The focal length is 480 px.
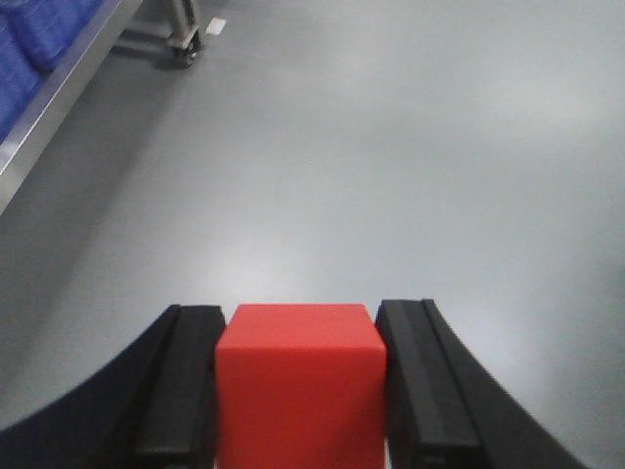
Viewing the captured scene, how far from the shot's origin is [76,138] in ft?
4.533

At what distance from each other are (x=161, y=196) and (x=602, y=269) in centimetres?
112.6

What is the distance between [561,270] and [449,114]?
529 millimetres

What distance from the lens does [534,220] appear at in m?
1.255

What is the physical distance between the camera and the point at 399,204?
128.6cm

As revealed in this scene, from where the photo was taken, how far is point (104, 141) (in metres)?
1.380

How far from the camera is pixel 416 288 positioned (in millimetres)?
1173

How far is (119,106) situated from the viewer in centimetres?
144.3

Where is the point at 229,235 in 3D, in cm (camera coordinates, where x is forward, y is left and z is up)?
(124.1, 18.5, -5.6)

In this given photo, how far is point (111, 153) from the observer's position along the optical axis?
1360 mm

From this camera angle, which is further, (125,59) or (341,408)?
(125,59)

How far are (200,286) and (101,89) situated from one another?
72.9cm

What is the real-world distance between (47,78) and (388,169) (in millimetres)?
847

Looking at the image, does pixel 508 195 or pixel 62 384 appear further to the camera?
pixel 508 195

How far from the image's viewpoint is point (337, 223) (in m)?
1.260

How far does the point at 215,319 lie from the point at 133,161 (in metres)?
1.321

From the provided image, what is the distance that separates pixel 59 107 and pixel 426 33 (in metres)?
1.150

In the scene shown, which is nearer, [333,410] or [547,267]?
[333,410]

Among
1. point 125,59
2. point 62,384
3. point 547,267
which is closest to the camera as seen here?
point 62,384

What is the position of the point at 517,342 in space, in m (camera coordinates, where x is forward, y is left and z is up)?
(1.111, -0.491, -0.292)

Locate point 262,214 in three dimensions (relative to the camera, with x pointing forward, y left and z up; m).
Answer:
(1.271, 0.104, -0.001)

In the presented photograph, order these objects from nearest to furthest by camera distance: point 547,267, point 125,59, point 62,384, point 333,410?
point 333,410, point 62,384, point 547,267, point 125,59

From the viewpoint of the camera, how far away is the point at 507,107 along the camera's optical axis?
143.3 cm
